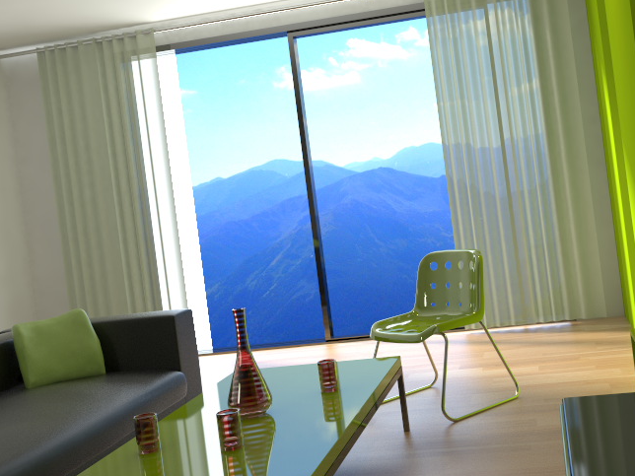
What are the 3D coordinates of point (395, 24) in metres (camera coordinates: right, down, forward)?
(1.15, -3.14, 12.64)

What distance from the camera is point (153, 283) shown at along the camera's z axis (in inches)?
276

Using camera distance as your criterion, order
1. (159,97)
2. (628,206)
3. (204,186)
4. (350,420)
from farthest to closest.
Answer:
(204,186) > (159,97) > (628,206) > (350,420)

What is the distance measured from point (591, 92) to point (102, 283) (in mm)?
4051

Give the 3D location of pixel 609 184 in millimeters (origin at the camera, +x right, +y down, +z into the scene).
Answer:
(2071, -375, 6063)

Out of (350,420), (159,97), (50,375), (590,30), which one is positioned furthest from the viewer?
(159,97)

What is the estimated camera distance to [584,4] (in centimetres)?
614

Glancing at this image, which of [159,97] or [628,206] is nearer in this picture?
[628,206]

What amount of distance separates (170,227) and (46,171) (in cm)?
121

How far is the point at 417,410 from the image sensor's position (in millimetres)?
4411

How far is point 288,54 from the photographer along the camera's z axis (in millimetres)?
12874

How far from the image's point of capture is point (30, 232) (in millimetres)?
7357

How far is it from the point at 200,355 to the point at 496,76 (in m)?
3.16

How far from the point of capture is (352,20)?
656 centimetres

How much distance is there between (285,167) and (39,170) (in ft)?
19.5

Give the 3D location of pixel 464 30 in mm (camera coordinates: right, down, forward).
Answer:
(1069, -1510, 6227)

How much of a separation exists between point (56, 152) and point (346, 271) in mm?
6471

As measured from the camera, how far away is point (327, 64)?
12.8 m

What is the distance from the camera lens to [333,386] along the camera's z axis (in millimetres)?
3516

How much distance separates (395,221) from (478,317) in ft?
28.0

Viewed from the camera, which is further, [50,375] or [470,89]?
[470,89]

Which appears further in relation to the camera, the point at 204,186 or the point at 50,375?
the point at 204,186

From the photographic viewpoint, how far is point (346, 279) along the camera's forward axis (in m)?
13.0
